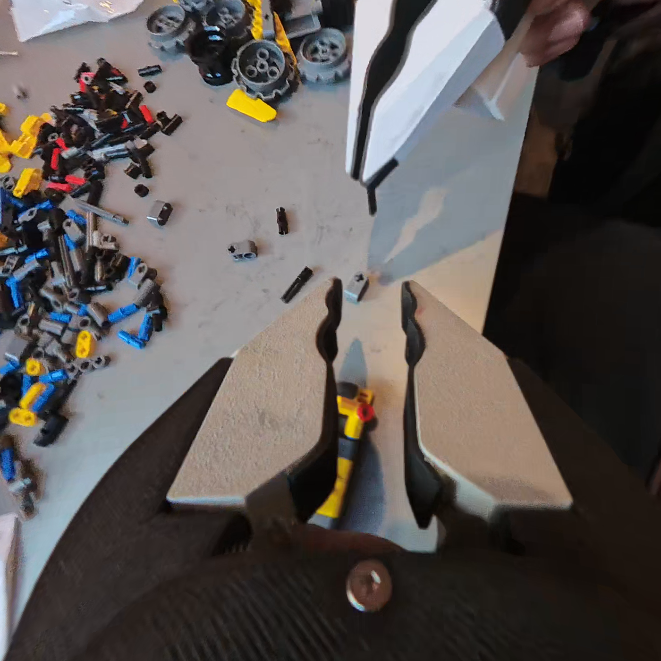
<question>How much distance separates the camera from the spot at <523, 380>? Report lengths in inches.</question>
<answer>It's 3.3in away.</answer>
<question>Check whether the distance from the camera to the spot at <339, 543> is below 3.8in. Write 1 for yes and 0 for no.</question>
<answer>0</answer>
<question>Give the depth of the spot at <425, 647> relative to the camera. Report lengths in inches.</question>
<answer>That's 1.8in.</answer>
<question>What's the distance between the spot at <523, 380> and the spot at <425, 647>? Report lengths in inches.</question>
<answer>Around 2.3in, point to point.</answer>
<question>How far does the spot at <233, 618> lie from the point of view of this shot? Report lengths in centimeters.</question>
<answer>I'd say 5.0cm.</answer>
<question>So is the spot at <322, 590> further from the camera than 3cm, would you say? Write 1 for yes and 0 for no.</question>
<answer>1</answer>
